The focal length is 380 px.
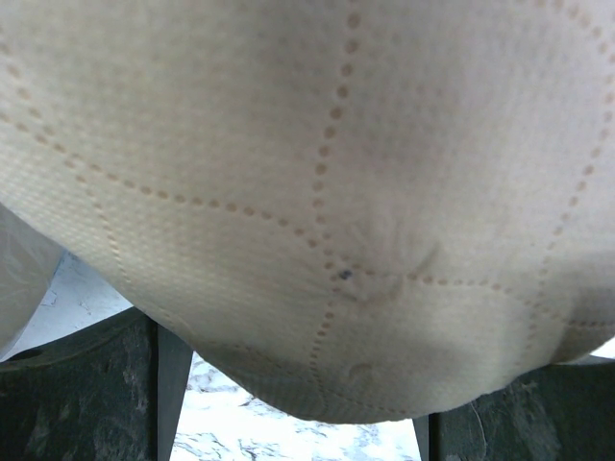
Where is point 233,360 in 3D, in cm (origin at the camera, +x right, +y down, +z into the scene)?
(-1.7, 2.8, 8.3)

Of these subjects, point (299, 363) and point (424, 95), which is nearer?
point (424, 95)

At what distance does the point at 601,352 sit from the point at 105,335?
0.816 feet

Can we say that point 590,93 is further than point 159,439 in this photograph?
No

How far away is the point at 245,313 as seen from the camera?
2.81 inches

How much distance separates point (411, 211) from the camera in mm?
56

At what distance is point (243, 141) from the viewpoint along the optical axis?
5.4 centimetres

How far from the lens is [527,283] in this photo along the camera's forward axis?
0.06 meters

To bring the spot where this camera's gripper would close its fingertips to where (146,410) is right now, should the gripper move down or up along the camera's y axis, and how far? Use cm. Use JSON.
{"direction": "down", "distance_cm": 2.6}

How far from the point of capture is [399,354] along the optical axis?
0.07 meters

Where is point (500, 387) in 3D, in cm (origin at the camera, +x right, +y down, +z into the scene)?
(3.2, 2.6, 6.2)

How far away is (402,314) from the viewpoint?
0.06 meters

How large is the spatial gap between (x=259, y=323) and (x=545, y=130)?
56mm

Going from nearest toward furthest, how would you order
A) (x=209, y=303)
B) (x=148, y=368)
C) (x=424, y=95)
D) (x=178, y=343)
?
(x=424, y=95) → (x=209, y=303) → (x=148, y=368) → (x=178, y=343)

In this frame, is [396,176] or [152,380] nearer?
[396,176]

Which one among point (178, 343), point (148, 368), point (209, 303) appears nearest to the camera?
point (209, 303)

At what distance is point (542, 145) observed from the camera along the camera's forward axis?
52 millimetres

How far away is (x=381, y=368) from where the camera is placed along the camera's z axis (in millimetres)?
71

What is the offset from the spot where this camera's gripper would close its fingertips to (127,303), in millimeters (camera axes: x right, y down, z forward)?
(-67, 11, 4)

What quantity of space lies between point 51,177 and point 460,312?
2.79 inches

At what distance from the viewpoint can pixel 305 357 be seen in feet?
0.24

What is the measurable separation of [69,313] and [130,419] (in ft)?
0.29

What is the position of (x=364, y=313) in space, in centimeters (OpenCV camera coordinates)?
(0.9, 1.4, 6.5)

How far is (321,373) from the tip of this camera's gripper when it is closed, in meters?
0.07

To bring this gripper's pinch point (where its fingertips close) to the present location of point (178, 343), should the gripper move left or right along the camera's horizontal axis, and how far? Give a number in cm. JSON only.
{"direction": "left", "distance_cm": 3.4}
